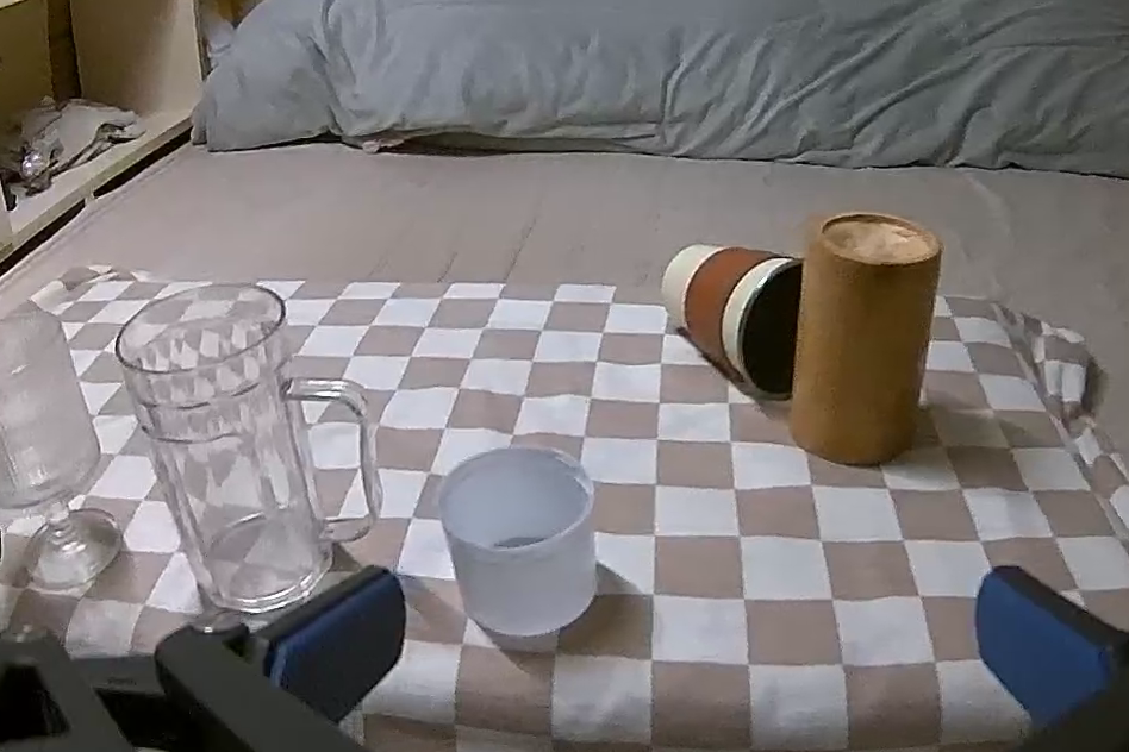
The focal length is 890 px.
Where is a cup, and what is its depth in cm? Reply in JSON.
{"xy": [516, 508], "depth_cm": 38.0}
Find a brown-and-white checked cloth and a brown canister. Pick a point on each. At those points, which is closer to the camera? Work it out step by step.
Brown-and-white checked cloth: pixel (774, 643), depth: about 35.9 cm
Brown canister: pixel (867, 305), depth: about 42.2 cm
Compare the depths: 35.9 < 42.2
Answer: brown-and-white checked cloth
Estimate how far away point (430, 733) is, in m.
0.33
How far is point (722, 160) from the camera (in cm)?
115.5
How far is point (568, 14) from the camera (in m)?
1.11
